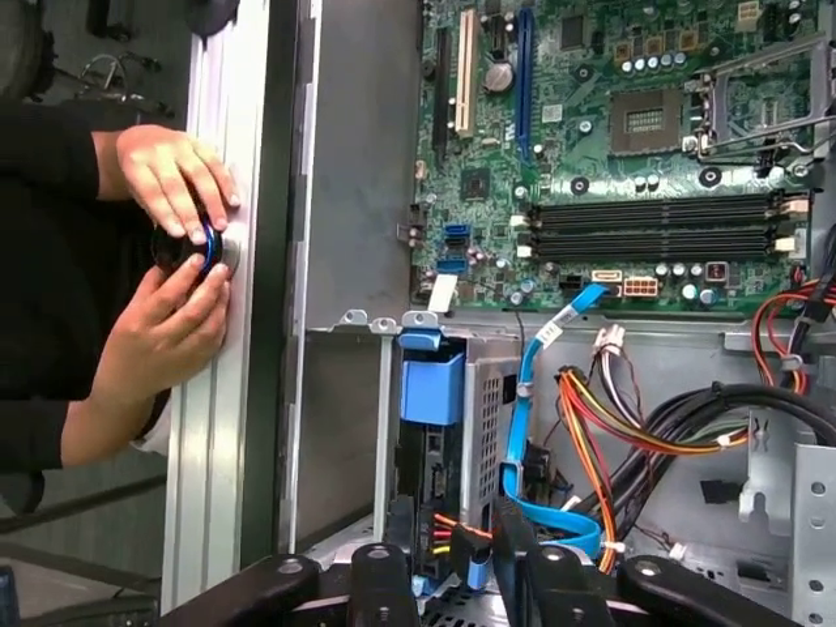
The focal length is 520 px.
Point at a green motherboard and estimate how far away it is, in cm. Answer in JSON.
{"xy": [558, 173], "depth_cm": 33.8}
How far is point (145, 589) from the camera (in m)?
0.660
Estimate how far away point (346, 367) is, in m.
0.314
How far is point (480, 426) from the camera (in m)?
0.234
